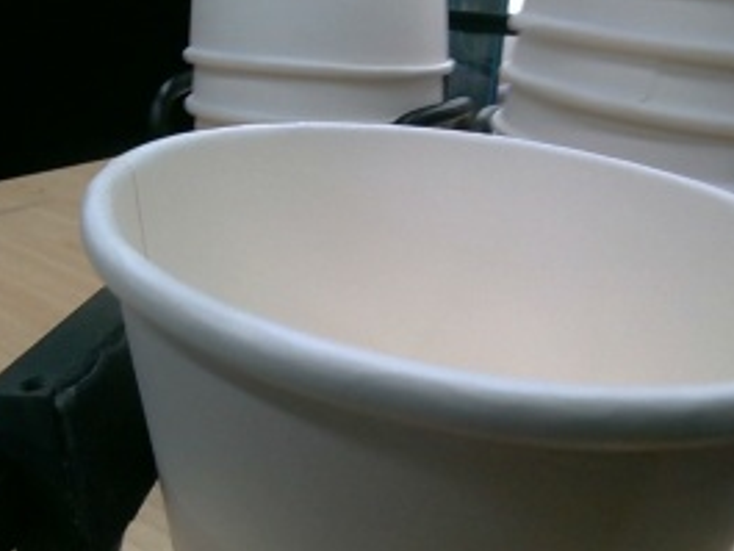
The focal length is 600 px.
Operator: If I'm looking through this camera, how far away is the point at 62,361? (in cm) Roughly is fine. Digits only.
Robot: 7
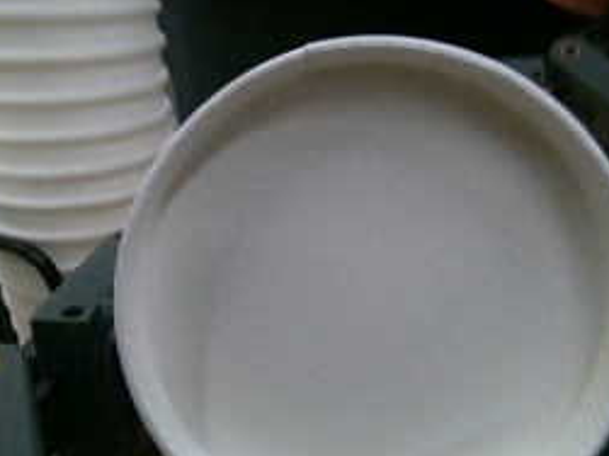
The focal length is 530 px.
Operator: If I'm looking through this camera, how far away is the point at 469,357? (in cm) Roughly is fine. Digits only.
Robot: 8
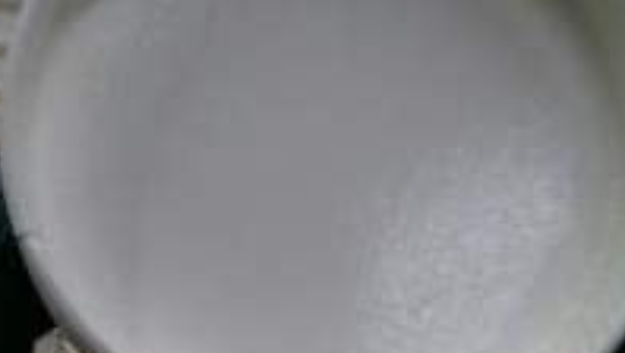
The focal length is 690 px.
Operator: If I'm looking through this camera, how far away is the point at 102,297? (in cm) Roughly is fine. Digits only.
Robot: 8
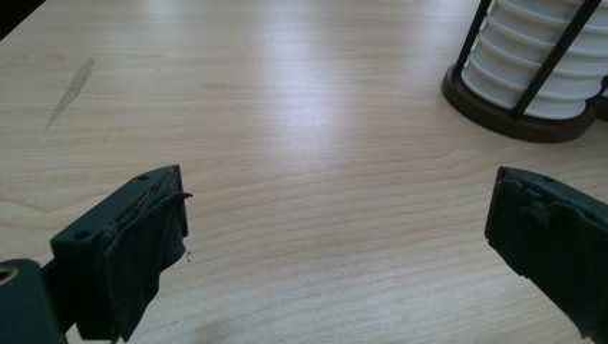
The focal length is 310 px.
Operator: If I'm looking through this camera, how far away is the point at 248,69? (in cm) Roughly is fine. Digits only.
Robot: 26
